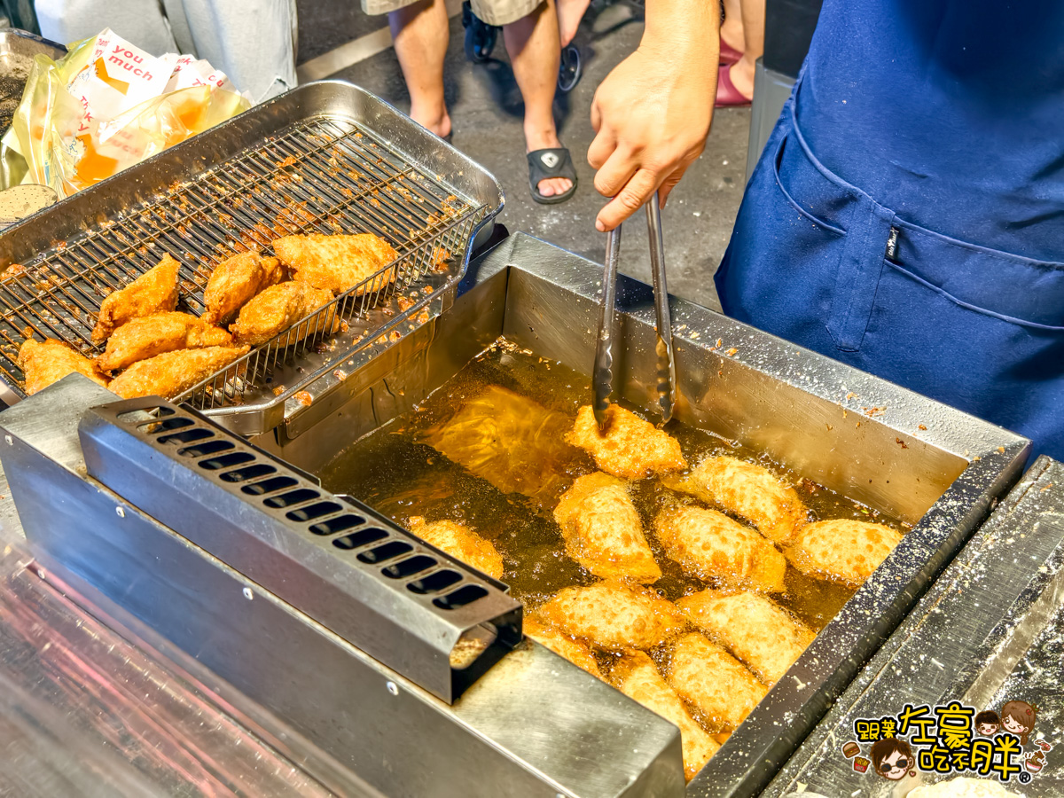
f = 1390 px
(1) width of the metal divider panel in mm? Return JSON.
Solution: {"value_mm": 75}
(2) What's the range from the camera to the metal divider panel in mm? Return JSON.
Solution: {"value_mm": 914}
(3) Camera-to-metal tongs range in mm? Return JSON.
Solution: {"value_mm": 1293}
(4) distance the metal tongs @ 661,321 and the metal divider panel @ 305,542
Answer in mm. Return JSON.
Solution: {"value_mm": 495}
